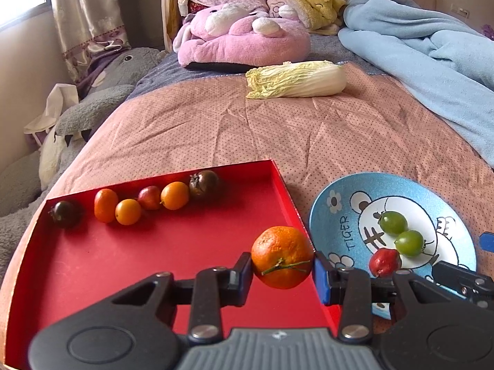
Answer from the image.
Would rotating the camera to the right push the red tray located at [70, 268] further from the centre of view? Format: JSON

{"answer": "yes"}

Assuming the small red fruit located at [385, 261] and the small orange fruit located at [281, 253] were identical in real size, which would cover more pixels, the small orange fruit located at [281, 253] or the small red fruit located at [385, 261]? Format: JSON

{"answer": "the small orange fruit"}

